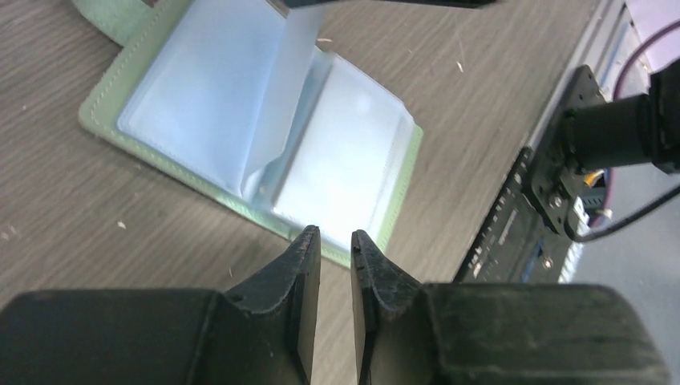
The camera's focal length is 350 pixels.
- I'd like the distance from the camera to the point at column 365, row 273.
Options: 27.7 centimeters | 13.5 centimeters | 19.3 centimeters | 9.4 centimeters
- 9.4 centimeters
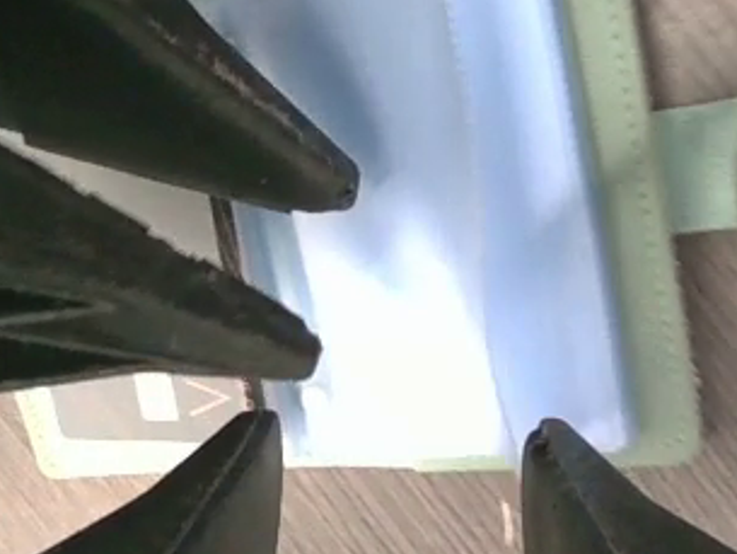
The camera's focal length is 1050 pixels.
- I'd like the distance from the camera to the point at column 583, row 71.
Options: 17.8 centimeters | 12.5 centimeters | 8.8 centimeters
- 17.8 centimeters
